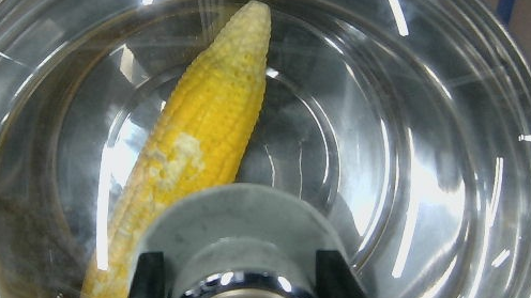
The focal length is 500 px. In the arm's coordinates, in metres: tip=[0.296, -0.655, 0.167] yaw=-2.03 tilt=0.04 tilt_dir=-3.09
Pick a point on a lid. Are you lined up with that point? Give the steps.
Lid: pixel (398, 123)
Where the gripper would land: (239, 279)
Error right in the image ≈ 0.089 m
Error up in the image ≈ 0.032 m
Image right, in the arm's axes = (cos(yaw), sin(yaw)) = (cos(-2.03), sin(-2.03)) = (-0.443, -0.896)
Image up, in the arm's axes = (-sin(yaw), cos(yaw)) = (0.896, -0.443)
Move = error right × image right + error up × image up = 0.089 × (-0.443, -0.896) + 0.032 × (0.896, -0.443) = (-0.011, -0.094) m
Target = tip + move = (0.296, -0.655) + (-0.011, -0.094) = (0.285, -0.749) m
Length of the move = √((-0.011)² + (-0.094)²) = 0.095 m
Lined up (within 0.02 m)? 0.095 ≥ 0.02, so no
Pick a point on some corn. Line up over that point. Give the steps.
Corn: pixel (194, 147)
Where the gripper would land: (239, 279)
Error right in the image ≈ -0.015 m
Error up in the image ≈ 0.027 m
Image right, in the arm's axes = (cos(yaw), sin(yaw)) = (cos(-2.03), sin(-2.03)) = (-0.443, -0.896)
Image up, in the arm's axes = (-sin(yaw), cos(yaw)) = (0.896, -0.443)
Move = error right × image right + error up × image up = -0.015 × (-0.443, -0.896) + 0.027 × (0.896, -0.443) = (0.031, 0.001) m
Target = tip + move = (0.296, -0.655) + (0.031, 0.001) = (0.327, -0.654) m
Length of the move = √(0.031² + 0.001²) = 0.031 m
Lined up already (within 0.02 m)? 0.031 ≥ 0.02, so no
